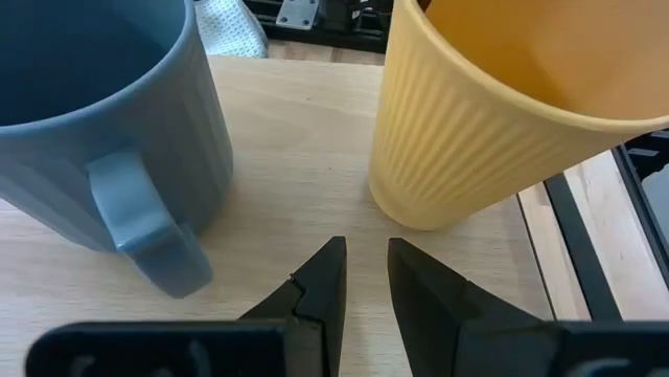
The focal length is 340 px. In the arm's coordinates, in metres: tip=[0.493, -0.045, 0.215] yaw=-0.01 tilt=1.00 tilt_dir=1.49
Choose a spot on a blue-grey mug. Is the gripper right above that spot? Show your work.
Blue-grey mug: pixel (99, 136)
Going straight down, the gripper lands at: (349, 304)
Error right in the picture: about -0.073 m
Error up in the picture: about 0.012 m
Picture right, in the arm's axes = (cos(yaw), sin(yaw)) = (cos(-0.01), sin(-0.01)) = (1.000, -0.010)
Picture up, in the arm's axes = (-sin(yaw), cos(yaw)) = (0.010, 1.000)
Move = error right * picture right + error up * picture up = -0.073 * (1.000, -0.010) + 0.012 * (0.010, 1.000) = (-0.073, 0.013) m
New position = tip + move = (0.493, -0.045) + (-0.073, 0.013) = (0.420, -0.032) m
Length of the move = sqrt((-0.073)^2 + 0.013^2) = 0.074 m
Lined up (within 0.02 m)? 0.074 >= 0.02, so no
